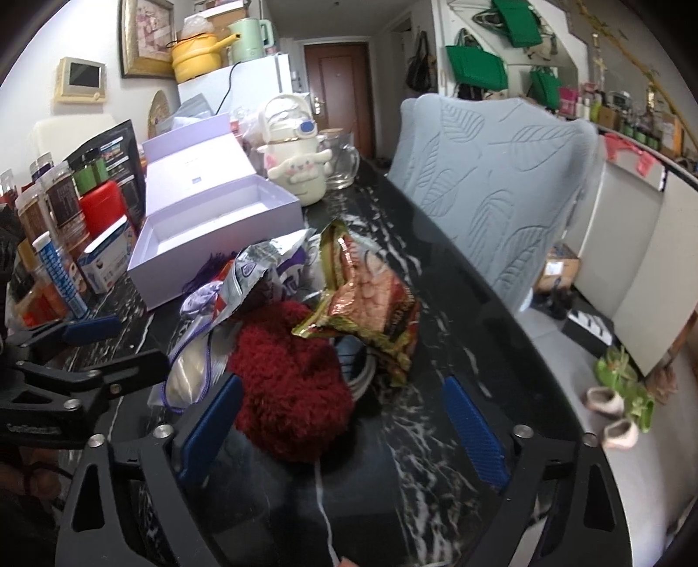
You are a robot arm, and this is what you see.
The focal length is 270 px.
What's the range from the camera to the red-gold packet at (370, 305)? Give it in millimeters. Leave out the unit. 145
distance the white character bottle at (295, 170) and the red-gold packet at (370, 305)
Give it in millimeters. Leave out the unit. 300
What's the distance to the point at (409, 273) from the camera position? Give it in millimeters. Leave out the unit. 267
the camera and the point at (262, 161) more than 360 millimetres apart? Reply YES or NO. YES
